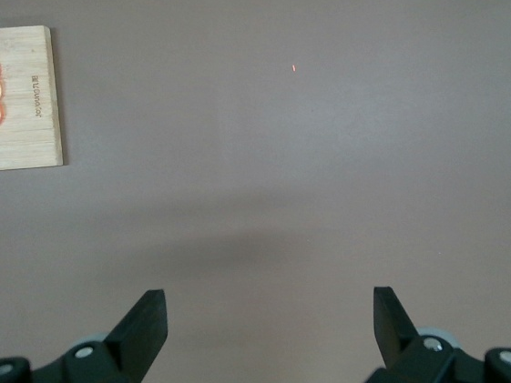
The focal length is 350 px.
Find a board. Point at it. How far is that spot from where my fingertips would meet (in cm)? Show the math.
Where the fingertips would meet: pixel (270, 294), depth ~ 16.4 cm
Board: pixel (29, 109), depth ~ 59.2 cm
Ahead = object depth - fingertip depth = 59.2 - 16.4 = 42.8 cm
Right of the fingertips ~ -43.8 cm
Down from the fingertips ~ -15.6 cm
Total distance = sqrt(ahead**2 + right**2 + down**2) = sqrt(42.8**2 + (-43.8)**2 + (-15.6)**2) = 63.2 cm
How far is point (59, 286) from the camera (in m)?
0.623
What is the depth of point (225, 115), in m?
0.611
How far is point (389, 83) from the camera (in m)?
0.608
